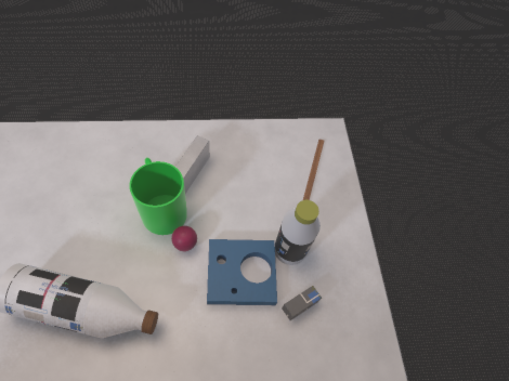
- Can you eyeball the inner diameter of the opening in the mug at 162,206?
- 7.2 cm
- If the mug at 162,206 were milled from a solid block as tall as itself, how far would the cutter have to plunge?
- 9.1 cm
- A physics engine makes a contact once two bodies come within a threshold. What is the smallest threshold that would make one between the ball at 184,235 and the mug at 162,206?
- 0.6 cm
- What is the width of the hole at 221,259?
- 1.5 cm
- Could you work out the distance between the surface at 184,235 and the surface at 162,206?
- 6.6 cm
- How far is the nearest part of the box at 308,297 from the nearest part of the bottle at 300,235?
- 4.4 cm
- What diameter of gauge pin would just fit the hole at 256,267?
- 4.9 cm
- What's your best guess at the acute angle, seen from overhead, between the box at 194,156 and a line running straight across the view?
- 65°
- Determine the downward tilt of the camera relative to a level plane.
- 58°
